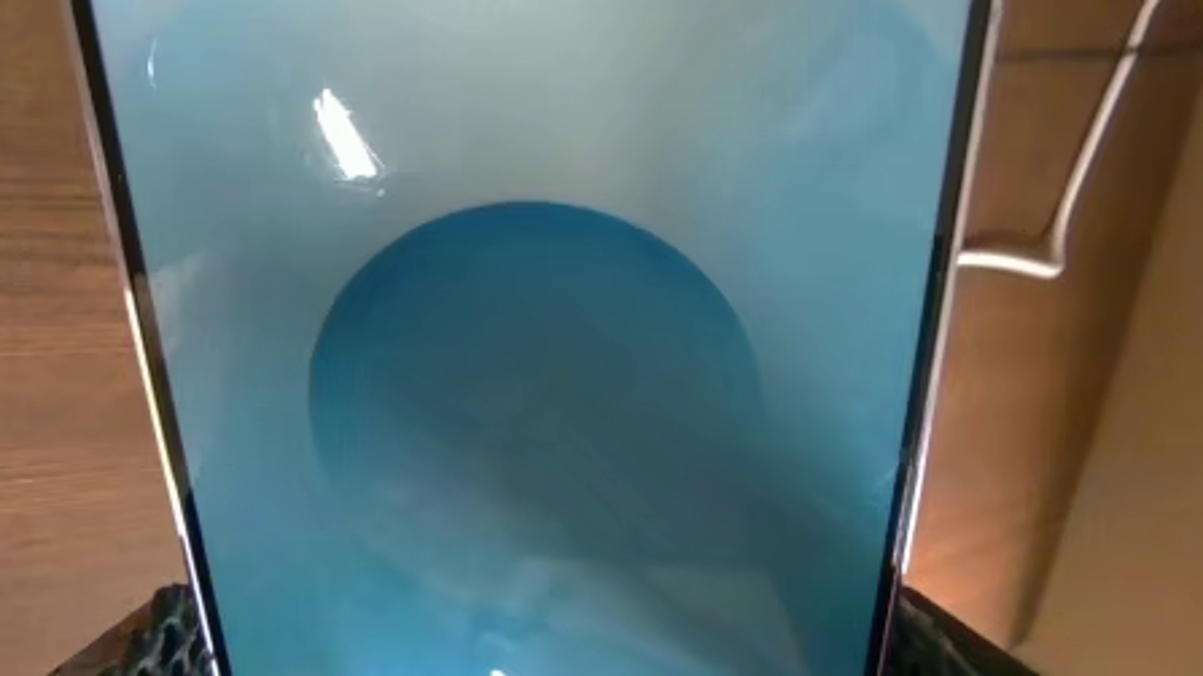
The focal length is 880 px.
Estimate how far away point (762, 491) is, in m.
0.079
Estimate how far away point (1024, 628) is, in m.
0.861
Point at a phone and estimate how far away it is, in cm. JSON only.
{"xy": [534, 98], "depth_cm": 6.6}
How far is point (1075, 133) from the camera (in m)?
0.637
